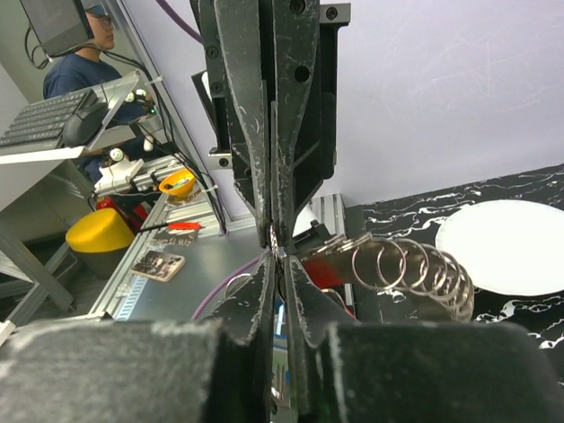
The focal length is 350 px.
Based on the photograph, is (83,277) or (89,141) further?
(83,277)

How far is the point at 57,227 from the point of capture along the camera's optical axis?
2.832 m

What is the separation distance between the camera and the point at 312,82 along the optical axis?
6.66 inches

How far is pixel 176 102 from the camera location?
2.427ft

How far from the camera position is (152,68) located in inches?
27.11

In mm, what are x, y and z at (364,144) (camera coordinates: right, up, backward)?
(180, 147, -770)

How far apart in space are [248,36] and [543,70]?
0.725 metres

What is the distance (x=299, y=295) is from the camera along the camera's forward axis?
99mm

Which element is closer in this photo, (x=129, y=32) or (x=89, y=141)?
(x=89, y=141)

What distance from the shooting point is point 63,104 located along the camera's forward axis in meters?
0.710

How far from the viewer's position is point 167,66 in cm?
69.7

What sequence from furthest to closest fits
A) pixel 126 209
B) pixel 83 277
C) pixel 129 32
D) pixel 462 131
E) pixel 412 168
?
pixel 83 277 → pixel 126 209 → pixel 412 168 → pixel 462 131 → pixel 129 32

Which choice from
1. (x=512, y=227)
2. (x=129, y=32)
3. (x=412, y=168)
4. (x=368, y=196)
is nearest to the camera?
(x=512, y=227)

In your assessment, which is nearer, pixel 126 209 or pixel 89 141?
pixel 89 141

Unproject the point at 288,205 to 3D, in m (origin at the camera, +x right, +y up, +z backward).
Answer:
(0.003, 0.003, -0.145)

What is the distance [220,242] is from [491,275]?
0.565 meters

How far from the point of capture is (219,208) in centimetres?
86.4

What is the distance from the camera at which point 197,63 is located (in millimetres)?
691

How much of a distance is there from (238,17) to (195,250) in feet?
2.403

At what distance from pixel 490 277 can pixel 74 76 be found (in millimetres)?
1325

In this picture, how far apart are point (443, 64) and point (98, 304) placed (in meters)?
0.887

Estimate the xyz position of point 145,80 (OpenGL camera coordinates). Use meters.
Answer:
(-0.269, 0.259, -0.696)

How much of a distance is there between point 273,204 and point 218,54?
94 millimetres
